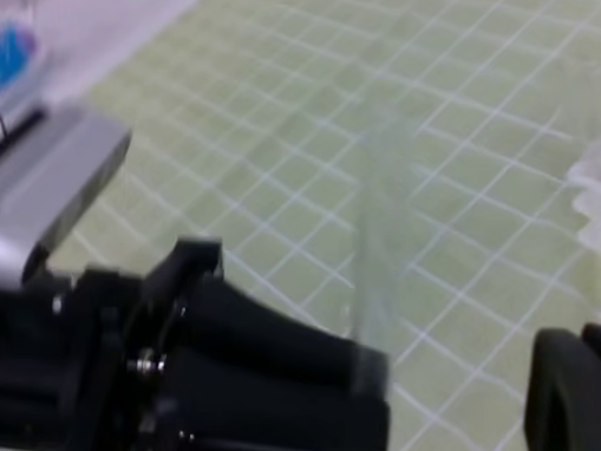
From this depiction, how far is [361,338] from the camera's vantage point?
0.500 meters

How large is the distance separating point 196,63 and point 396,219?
380 mm

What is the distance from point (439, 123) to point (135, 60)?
0.439m

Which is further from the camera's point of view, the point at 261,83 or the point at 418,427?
the point at 261,83

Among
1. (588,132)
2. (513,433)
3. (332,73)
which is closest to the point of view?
(513,433)

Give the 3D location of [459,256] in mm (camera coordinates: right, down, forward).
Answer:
(114, 22, 515)

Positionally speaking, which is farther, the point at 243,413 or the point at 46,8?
the point at 46,8

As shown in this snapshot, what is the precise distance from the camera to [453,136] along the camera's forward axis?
1.959ft

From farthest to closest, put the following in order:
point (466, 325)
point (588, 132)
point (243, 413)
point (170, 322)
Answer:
1. point (588, 132)
2. point (466, 325)
3. point (170, 322)
4. point (243, 413)

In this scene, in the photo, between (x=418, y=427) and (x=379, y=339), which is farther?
(x=379, y=339)

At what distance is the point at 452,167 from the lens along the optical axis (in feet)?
1.887

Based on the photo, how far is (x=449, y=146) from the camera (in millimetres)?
590

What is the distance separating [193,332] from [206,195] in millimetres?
420

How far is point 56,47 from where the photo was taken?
3.283ft

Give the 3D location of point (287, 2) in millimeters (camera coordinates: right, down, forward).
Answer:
(-15, -259, 843)

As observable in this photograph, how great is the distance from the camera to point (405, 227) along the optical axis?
55.2 cm

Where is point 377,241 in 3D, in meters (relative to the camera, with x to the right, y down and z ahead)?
(0.059, 0.012, 0.553)

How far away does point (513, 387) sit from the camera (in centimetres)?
43.7

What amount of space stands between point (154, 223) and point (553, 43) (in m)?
0.389

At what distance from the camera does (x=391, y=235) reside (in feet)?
1.808

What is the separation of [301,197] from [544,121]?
206mm

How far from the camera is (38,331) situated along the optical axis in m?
0.239

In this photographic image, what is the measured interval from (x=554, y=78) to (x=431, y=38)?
14.1 centimetres
